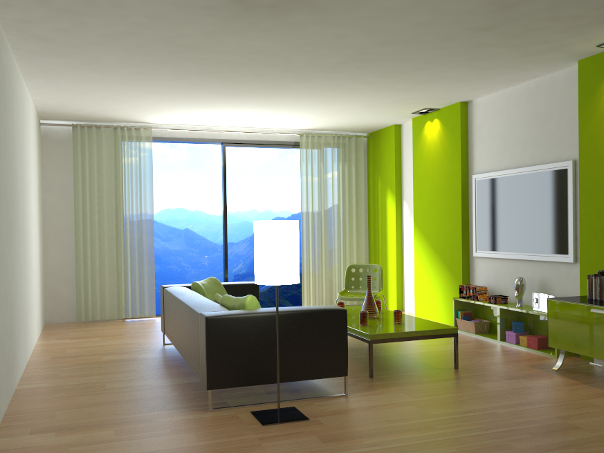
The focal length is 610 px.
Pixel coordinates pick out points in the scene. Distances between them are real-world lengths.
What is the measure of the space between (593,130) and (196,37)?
11.2 feet

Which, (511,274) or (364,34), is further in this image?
(511,274)

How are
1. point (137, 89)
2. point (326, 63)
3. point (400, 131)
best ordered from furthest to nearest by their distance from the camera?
point (400, 131), point (137, 89), point (326, 63)

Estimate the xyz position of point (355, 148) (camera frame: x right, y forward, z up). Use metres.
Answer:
(0.81, 9.28, 1.18)

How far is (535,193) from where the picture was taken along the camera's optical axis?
19.9 feet

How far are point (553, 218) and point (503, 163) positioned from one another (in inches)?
38.5

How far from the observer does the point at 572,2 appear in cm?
403

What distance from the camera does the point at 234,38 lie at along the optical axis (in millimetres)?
4660

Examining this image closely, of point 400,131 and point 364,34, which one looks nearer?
point 364,34

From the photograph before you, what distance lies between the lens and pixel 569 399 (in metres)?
4.16

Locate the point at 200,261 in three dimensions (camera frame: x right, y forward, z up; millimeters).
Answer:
(-2446, 14830, -855)

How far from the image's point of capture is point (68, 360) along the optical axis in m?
5.64

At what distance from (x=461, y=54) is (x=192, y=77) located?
2464 mm

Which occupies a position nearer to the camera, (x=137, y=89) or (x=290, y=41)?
(x=290, y=41)

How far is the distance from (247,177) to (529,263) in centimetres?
972

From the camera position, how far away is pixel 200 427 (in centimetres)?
368

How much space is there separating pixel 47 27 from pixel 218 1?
134 centimetres

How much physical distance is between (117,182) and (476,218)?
4.61m

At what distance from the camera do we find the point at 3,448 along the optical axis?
11.0ft

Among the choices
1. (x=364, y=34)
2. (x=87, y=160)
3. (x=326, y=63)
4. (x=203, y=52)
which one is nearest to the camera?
(x=364, y=34)

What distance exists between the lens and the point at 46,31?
14.5 feet

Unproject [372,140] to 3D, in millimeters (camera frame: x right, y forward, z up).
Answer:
(1067, 9311, 1296)

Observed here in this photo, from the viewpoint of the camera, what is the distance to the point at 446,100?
23.2 ft
